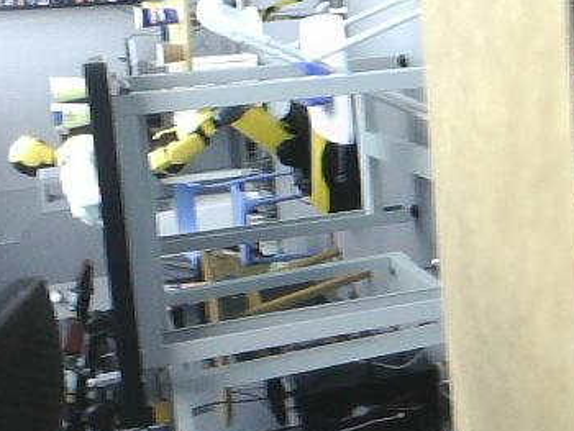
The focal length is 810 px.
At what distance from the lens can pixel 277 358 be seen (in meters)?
1.86

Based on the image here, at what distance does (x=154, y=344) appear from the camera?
182.9cm

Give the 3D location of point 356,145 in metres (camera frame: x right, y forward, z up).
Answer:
(0.260, 3.015, 0.263)

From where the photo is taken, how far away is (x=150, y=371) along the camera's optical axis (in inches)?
73.94

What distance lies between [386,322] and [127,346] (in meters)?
0.57

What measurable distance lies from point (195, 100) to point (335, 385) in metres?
1.03

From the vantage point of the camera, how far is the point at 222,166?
5.03 meters

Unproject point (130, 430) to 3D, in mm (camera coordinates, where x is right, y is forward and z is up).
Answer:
(-336, 1862, -459)

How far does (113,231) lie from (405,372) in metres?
1.07

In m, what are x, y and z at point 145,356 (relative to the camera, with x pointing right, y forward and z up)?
(-0.304, 1.831, -0.300)

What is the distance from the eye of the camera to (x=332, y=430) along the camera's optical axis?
239.2cm

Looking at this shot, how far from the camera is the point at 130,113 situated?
1687mm

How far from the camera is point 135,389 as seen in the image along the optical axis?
5.860ft

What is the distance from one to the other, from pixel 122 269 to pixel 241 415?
1.60 metres

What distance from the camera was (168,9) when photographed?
11.755 ft

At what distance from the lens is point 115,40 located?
515.4 centimetres
